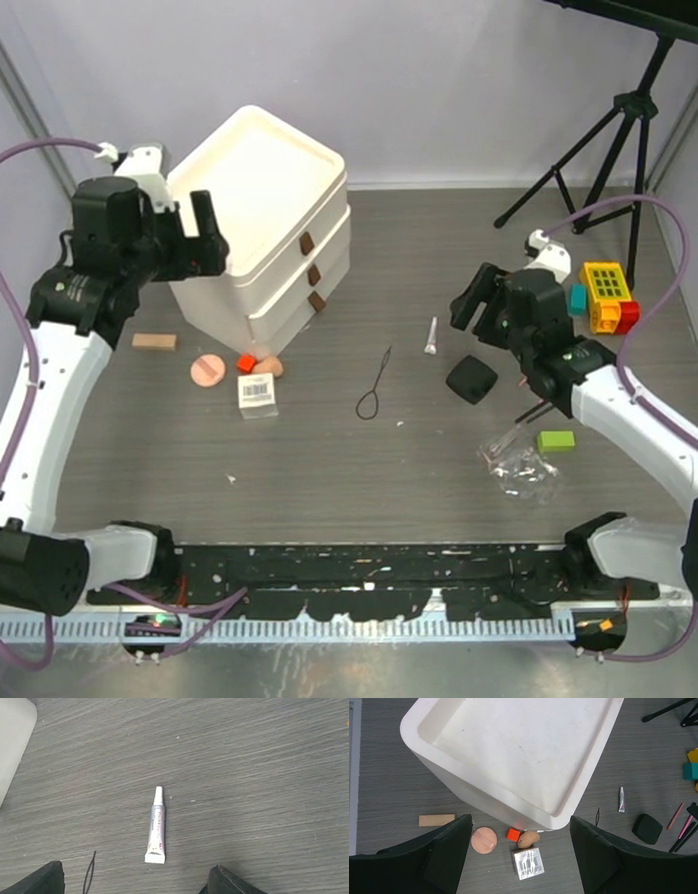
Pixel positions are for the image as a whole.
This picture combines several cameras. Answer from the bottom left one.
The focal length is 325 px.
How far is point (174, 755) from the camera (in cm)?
30.8
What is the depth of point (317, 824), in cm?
25.1
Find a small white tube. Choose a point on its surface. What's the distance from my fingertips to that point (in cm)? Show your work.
Where the fingertips would meet: at (134, 872), depth: about 14.9 cm
Small white tube: at (155, 825), depth: about 30.0 cm
Ahead = object depth - fingertip depth = 30.0 - 14.9 = 15.1 cm
Right of the fingertips: about 1.6 cm
Down from the fingertips: about -2.5 cm
Distance = sqrt(ahead^2 + right^2 + down^2) = sqrt(15.1^2 + 1.6^2 + (-2.5)^2) = 15.4 cm
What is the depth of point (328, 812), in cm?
24.9
